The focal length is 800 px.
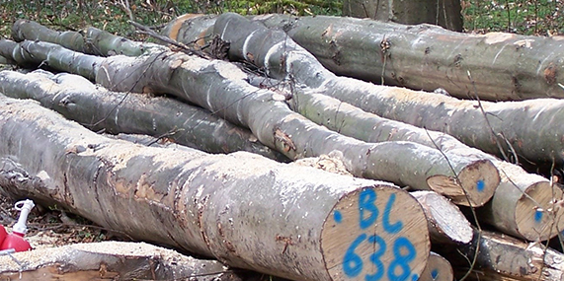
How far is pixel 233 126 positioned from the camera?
5.42 meters

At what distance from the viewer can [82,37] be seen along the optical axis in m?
7.90

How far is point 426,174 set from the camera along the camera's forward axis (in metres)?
3.67

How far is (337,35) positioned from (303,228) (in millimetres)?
3231

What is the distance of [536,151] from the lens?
4036 millimetres

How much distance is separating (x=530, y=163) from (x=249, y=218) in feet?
5.34

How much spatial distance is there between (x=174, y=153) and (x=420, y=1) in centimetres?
379

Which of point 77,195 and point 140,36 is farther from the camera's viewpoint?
point 140,36

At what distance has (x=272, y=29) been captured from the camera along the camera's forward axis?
636cm

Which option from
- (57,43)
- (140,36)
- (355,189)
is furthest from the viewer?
(140,36)

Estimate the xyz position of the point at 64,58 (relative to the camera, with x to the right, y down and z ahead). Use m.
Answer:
(-2.04, -0.77, 7.63)

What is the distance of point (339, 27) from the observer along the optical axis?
245 inches

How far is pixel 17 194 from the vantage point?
216 inches

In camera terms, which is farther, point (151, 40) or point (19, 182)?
point (151, 40)

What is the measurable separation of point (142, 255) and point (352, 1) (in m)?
4.73

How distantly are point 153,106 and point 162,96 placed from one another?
174 mm

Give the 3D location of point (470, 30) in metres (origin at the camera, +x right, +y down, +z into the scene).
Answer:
(2.25, -1.32, 9.52)

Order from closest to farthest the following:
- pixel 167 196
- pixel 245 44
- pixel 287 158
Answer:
1. pixel 167 196
2. pixel 287 158
3. pixel 245 44

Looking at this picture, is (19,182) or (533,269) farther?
(19,182)

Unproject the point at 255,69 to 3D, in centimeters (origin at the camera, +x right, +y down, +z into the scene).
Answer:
(-20, -53, 600)

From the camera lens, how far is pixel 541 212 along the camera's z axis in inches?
137

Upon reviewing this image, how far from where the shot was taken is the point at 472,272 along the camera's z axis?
3.65 meters

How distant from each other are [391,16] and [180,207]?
4.10 meters
